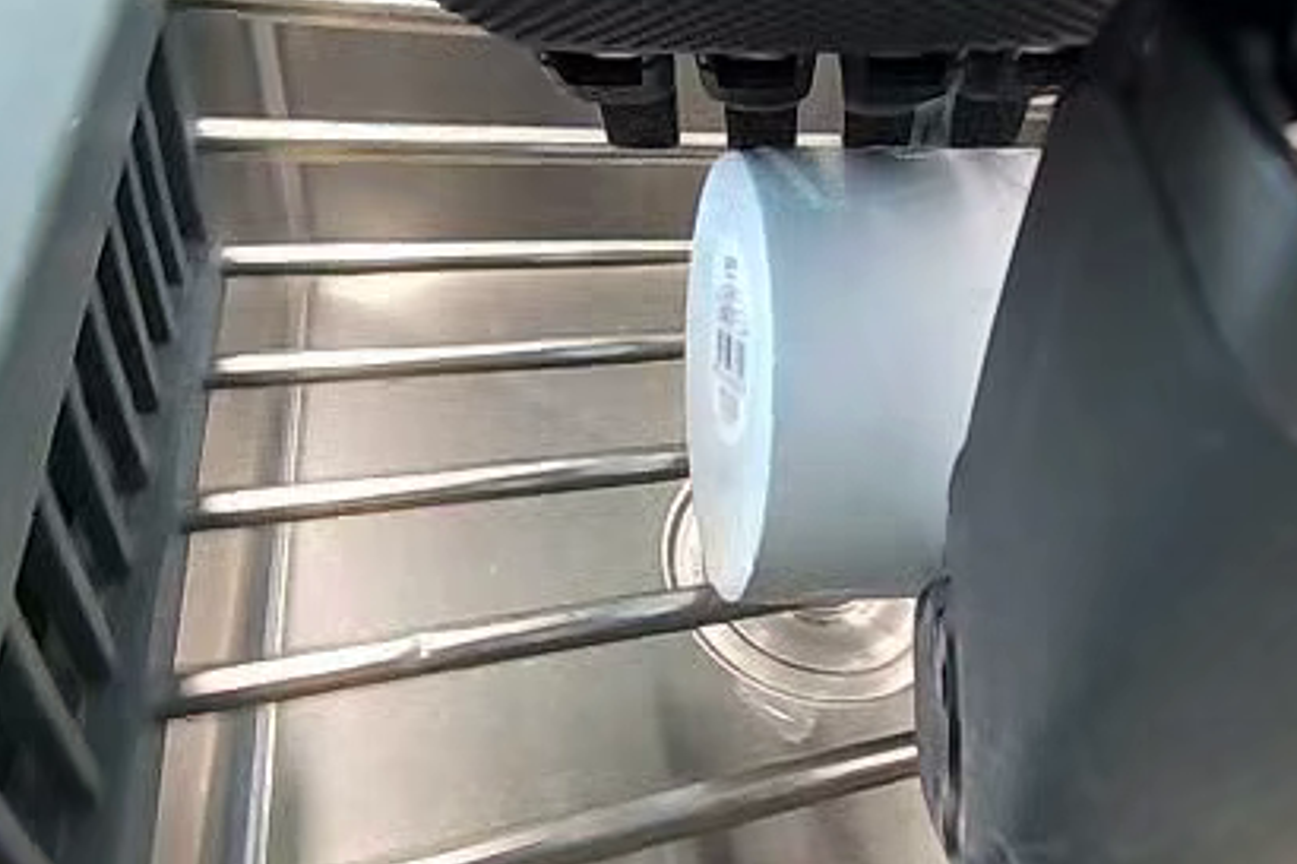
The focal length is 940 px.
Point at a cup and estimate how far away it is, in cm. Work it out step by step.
Position in the image: (843, 362)
Endpoints: (854, 595), (861, 149)
Apparent size = sqrt((861 - 854)**2 + (595 - 149)**2) = 446 px
True size ~ 5.4 cm
Distance = focal length * true size / apparent size = 940 * 5.4 / 446 = 11.4 cm
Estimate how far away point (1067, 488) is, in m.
0.062
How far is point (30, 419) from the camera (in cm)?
10.1
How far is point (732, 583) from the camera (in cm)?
11.8
